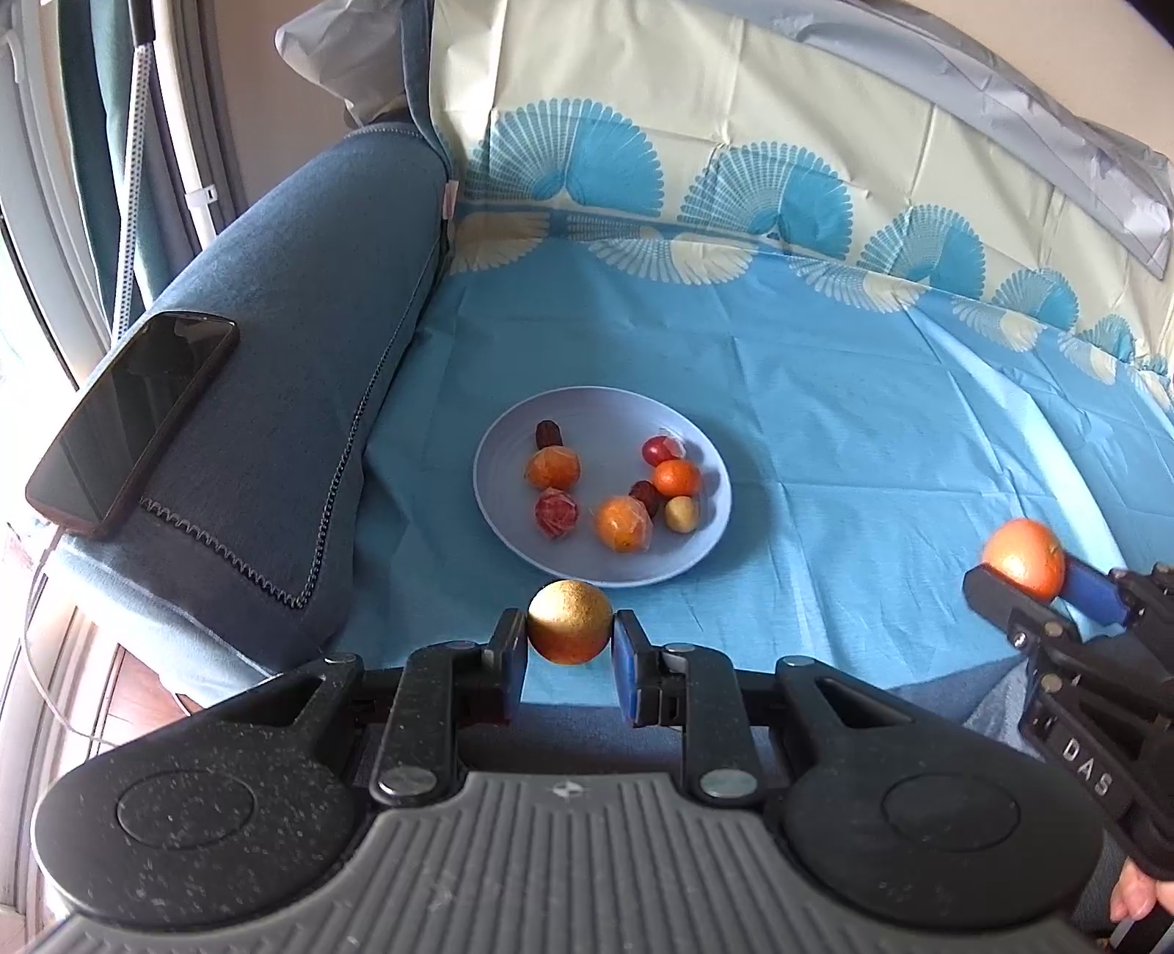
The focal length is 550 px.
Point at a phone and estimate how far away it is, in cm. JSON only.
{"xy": [177, 339], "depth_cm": 26.3}
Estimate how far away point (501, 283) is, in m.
0.625
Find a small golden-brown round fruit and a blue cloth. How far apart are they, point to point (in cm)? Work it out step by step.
Small golden-brown round fruit: pixel (569, 621), depth ≈ 13.6 cm
Blue cloth: pixel (878, 442), depth ≈ 50.1 cm
Gap in the image plane ≈ 32.7 cm
Depth gap = 50.1 - 13.6 = 36.5 cm
Distance = √(gap in the image plane² + depth gap²) = √(32.7² + 36.5²) = 49.0 cm
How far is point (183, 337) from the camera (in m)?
0.264
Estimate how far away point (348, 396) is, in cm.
39.1
